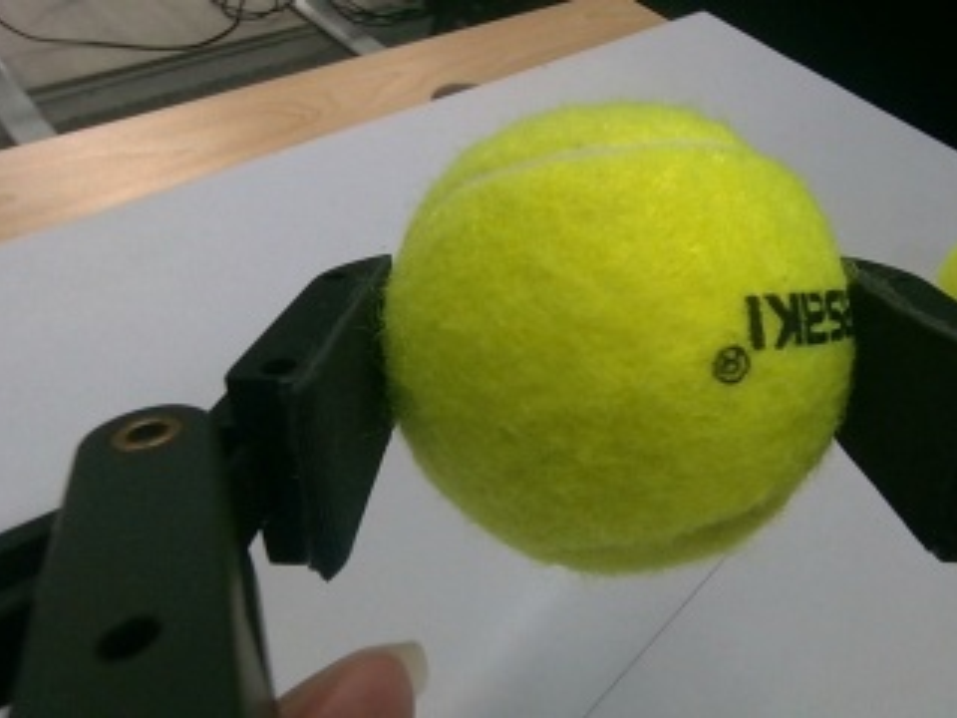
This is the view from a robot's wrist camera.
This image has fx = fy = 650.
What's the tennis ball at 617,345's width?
6.7 cm
